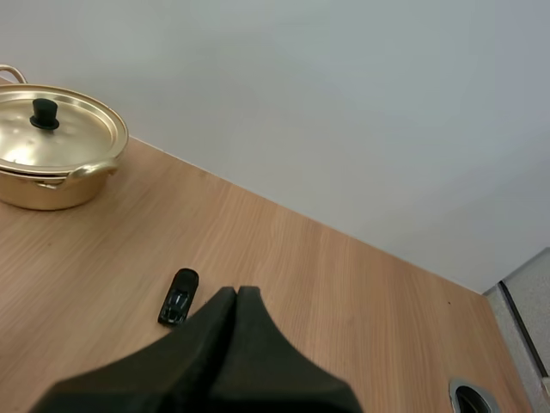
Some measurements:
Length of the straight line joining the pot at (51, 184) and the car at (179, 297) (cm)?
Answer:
About 17.7 centimetres.
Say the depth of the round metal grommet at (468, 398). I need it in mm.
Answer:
About 424 millimetres.
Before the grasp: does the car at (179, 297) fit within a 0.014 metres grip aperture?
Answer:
Nope.
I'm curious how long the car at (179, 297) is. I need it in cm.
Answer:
About 6.5 centimetres.
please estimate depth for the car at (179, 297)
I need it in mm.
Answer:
About 352 millimetres.
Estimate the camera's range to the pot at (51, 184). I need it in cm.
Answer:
About 34.3 centimetres.
